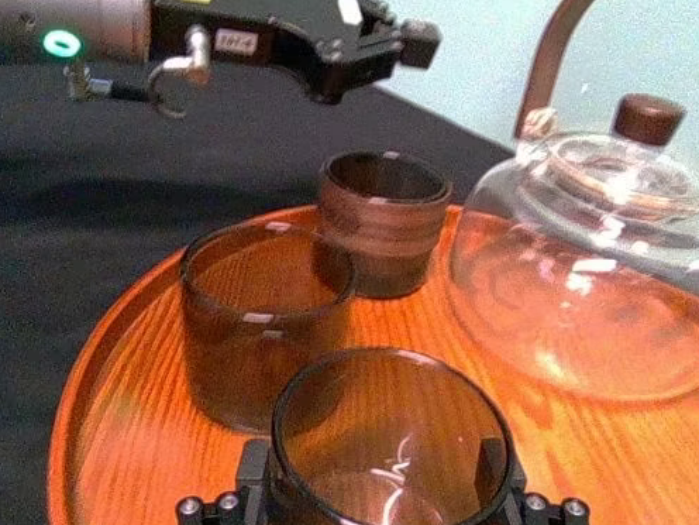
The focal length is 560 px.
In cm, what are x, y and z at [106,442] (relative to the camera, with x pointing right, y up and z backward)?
(-9.1, -6.7, -20.5)

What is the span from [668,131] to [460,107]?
402 mm

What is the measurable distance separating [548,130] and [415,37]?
0.086m

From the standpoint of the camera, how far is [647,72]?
1.467 feet

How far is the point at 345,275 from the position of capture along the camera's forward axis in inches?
8.73

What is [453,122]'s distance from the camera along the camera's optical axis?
2.066 feet

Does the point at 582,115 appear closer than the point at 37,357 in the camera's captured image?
No

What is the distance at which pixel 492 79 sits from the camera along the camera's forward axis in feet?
1.897

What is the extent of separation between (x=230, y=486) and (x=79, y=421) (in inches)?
2.56

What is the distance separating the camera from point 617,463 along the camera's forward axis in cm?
22.2

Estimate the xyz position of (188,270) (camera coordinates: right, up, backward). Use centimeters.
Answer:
(-6.1, -0.3, -21.0)

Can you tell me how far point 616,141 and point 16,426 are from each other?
282 millimetres

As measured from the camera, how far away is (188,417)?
0.723ft

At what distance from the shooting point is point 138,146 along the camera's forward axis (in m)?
0.470

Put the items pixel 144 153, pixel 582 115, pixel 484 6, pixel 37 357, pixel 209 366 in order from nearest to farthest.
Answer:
pixel 209 366 → pixel 37 357 → pixel 144 153 → pixel 582 115 → pixel 484 6

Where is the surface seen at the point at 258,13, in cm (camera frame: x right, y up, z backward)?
(-4.3, 11.9, -27.0)

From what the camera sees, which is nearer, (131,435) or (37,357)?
(131,435)

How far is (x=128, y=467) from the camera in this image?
0.643ft

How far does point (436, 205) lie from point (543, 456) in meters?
0.132

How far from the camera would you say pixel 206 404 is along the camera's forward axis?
21.7 cm

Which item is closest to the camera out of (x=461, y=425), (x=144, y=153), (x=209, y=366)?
(x=461, y=425)

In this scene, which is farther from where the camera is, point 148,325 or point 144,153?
point 144,153

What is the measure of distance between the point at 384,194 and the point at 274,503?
0.715ft
